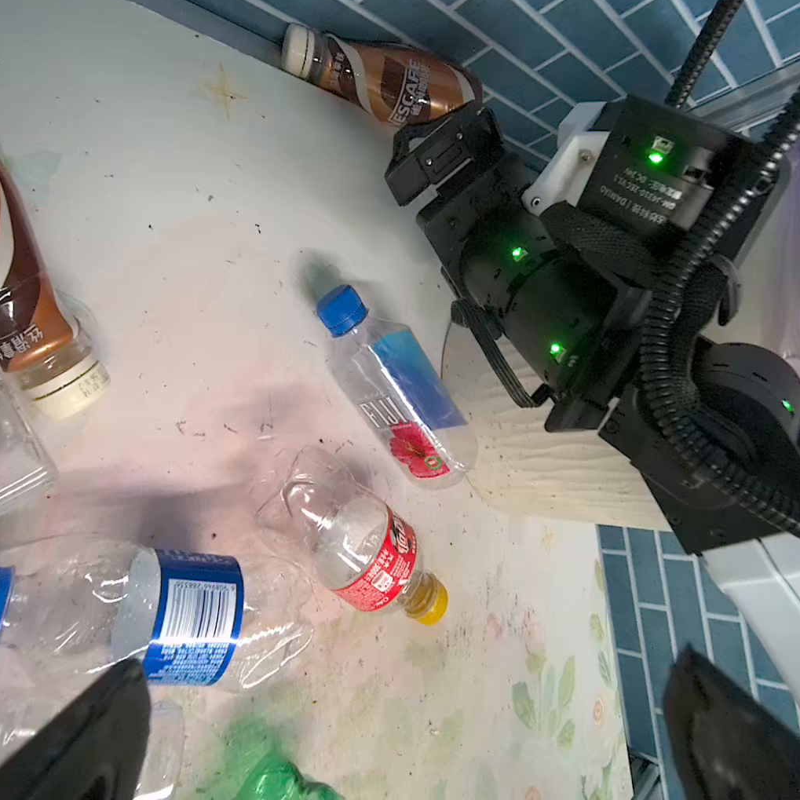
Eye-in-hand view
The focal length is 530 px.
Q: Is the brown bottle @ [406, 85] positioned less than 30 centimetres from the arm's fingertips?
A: No
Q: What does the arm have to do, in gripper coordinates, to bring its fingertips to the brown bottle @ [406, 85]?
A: 0.7 centimetres right / 9.1 centimetres up / 41.2 centimetres forward
